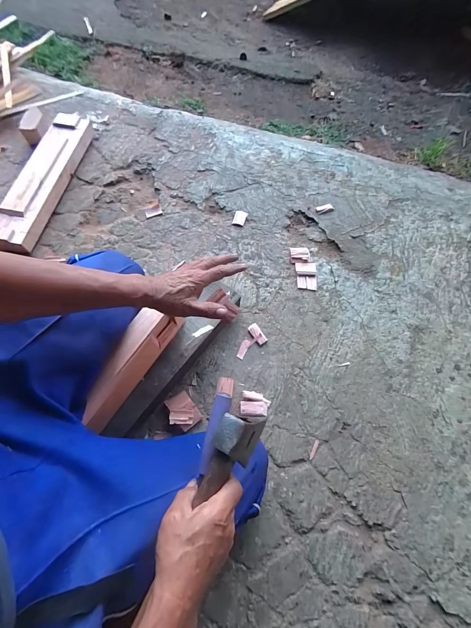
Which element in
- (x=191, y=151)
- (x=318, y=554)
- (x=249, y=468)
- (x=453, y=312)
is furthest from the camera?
(x=191, y=151)

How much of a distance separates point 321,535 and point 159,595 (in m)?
0.37

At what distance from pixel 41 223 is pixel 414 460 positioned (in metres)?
1.10

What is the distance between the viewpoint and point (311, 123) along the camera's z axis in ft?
3.90

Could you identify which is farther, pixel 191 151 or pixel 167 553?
pixel 191 151

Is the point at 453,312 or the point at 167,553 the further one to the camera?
the point at 453,312

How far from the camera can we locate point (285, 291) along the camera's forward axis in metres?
0.76

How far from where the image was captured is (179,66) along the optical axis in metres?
1.32

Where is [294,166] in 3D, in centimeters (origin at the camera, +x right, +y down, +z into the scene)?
(18.8, -47.3, 93.9)

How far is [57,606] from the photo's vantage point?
0.943ft

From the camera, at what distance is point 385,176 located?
933 millimetres

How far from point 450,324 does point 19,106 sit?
148.8 cm

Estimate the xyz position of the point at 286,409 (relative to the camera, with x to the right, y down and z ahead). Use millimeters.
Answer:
(111, 208, 637)

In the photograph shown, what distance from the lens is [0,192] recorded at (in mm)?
895

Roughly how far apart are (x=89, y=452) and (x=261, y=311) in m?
0.47

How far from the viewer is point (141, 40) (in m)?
1.42

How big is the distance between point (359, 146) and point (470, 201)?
0.46 metres

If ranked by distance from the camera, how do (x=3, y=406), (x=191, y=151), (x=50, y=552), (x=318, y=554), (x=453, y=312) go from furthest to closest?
1. (x=191, y=151)
2. (x=453, y=312)
3. (x=318, y=554)
4. (x=3, y=406)
5. (x=50, y=552)

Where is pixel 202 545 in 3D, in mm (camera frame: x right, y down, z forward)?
(-35, 248, 312)

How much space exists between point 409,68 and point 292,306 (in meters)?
1.62

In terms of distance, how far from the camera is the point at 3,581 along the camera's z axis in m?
0.25

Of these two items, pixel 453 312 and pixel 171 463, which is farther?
pixel 453 312

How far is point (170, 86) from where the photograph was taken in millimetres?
1281
